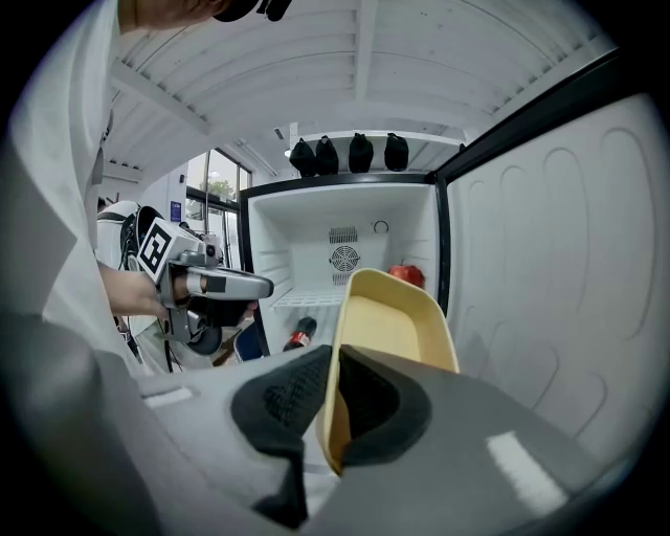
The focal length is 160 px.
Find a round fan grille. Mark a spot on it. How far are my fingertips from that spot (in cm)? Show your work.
Where the fingertips would meet: at (325, 340), depth ≈ 10.7 cm
Round fan grille: at (345, 258), depth ≈ 49.9 cm
Ahead = object depth - fingertip depth = 49.9 - 10.7 = 39.2 cm
Right of the fingertips ≈ 4.0 cm
Down from the fingertips ≈ -7.9 cm
Distance = √(ahead² + right² + down²) = √(39.2² + 4.0² + (-7.9)²) = 40.2 cm
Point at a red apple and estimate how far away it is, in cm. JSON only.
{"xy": [410, 274], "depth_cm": 32.6}
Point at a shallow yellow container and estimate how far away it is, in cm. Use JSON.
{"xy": [387, 315], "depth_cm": 16.3}
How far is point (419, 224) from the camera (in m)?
0.33
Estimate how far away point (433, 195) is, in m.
0.27
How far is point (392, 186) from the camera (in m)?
0.28
